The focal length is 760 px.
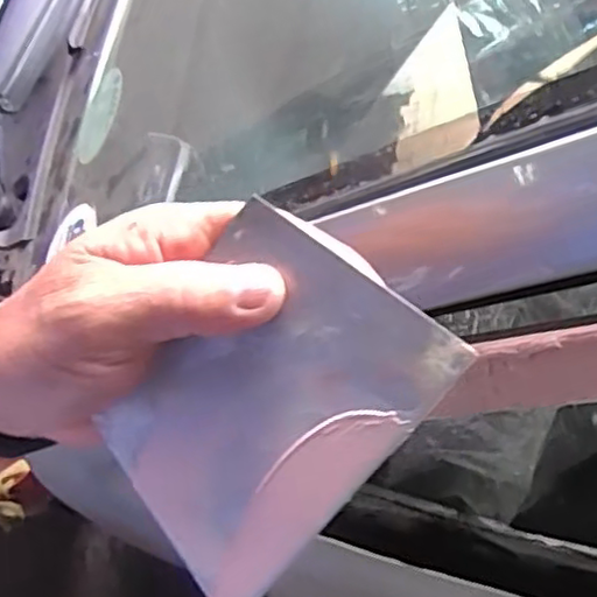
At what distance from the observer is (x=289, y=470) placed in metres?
0.25

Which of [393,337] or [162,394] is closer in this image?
[393,337]

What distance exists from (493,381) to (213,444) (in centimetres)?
11.5

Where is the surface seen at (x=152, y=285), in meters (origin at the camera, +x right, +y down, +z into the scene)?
(-0.045, -0.004, 0.237)

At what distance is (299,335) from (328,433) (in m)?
0.03

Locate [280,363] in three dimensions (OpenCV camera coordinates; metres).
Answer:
(-0.006, 0.020, 0.248)

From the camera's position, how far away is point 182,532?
265 mm

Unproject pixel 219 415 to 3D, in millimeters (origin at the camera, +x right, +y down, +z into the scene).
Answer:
(-26, 38, 258)

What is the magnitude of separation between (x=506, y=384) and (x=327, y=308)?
3.98 inches

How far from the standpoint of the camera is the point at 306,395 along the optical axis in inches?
9.63

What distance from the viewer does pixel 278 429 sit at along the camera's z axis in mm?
250

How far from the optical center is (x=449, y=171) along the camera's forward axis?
287 millimetres

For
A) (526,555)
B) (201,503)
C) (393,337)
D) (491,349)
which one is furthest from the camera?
(526,555)

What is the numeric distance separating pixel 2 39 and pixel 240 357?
1.881ft

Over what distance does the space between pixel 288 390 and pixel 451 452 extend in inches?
13.36

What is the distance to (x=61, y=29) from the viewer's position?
2.257 feet

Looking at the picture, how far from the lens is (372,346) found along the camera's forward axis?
235mm

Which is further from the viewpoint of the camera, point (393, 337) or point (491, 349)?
point (491, 349)

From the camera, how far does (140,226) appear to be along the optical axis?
0.827 ft

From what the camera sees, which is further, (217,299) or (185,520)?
(185,520)

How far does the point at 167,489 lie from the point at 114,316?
0.224 feet

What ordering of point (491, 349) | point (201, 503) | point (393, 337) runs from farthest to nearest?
point (491, 349)
point (201, 503)
point (393, 337)

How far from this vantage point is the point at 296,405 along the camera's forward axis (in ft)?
0.81
